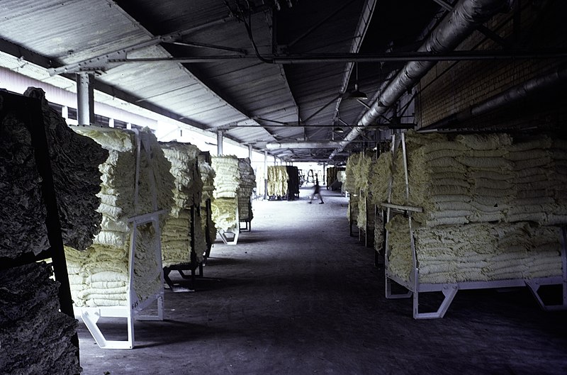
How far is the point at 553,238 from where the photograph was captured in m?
5.48

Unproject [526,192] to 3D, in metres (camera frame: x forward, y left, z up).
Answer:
(5.29, -3.19, -0.06)

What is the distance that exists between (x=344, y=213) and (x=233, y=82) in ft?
38.1

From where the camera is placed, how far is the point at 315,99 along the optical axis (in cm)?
1521

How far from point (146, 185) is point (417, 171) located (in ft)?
11.3

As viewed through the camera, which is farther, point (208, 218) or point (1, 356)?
point (208, 218)

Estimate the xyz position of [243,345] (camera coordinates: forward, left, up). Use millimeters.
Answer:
(4578, 453, -1790)

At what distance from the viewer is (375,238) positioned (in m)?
8.31

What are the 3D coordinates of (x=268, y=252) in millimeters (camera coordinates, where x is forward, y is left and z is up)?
(10438, 393, -1665)

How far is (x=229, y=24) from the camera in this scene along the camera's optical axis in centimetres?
689

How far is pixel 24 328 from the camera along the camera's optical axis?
157cm

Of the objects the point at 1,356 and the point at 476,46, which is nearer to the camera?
the point at 1,356

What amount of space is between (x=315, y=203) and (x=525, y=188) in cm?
2211

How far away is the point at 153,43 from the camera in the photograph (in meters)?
6.68

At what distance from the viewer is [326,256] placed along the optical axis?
962 centimetres

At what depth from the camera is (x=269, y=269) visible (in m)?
8.49

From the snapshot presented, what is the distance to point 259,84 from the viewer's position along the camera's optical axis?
11102mm

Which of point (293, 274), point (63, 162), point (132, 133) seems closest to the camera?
point (63, 162)

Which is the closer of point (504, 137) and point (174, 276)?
point (504, 137)

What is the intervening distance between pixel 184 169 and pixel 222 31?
8.24 ft

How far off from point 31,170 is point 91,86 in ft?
19.7

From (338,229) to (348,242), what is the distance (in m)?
2.87

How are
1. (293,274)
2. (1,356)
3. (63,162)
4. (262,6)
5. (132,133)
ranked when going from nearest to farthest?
(1,356) < (63,162) < (132,133) < (262,6) < (293,274)
